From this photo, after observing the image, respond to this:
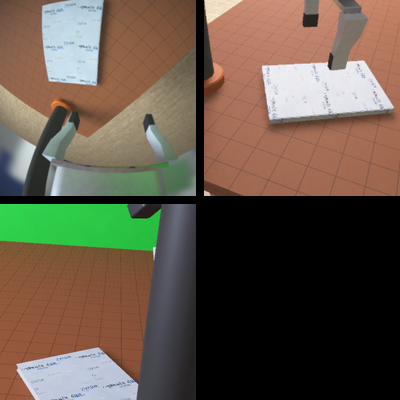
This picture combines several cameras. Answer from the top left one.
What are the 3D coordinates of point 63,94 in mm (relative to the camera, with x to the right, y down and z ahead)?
(-123, -12, 363)

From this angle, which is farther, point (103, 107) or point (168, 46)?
point (103, 107)

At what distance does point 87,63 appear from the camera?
26.8cm

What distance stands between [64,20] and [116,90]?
25.0 centimetres

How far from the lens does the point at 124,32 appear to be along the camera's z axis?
213 mm

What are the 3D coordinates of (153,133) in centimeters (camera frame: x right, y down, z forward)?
(6.0, 4.0, 10.1)

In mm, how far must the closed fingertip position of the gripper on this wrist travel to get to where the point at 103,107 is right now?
241

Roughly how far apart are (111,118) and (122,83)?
0.168m

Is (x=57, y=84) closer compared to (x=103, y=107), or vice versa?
(x=57, y=84)

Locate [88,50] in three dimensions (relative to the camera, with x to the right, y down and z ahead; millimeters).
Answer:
(-27, -117, 246)

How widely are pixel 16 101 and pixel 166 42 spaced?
260.5cm

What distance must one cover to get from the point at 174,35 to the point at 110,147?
2.619 metres

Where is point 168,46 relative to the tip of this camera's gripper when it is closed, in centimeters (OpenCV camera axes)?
(16.2, -16.3, 7.2)

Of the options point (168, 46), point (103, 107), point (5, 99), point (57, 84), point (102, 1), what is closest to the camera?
point (102, 1)

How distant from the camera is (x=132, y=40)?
0.222 meters

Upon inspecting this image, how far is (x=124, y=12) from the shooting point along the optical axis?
0.597ft

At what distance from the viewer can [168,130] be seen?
1.757 meters

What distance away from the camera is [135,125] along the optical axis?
175.1cm

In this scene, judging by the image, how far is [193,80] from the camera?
1.032 metres

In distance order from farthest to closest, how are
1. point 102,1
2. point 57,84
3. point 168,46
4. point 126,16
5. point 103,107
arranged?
point 103,107 → point 57,84 → point 168,46 → point 126,16 → point 102,1

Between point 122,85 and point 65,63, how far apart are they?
0.181 m

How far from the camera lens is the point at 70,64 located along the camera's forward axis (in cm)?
27.5

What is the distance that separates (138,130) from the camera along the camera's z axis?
184.6 cm

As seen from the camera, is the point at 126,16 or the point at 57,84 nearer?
the point at 126,16

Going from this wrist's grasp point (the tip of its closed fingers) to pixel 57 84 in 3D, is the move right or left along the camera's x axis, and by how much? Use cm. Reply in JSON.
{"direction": "left", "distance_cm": 15.4}

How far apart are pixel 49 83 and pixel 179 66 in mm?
1356
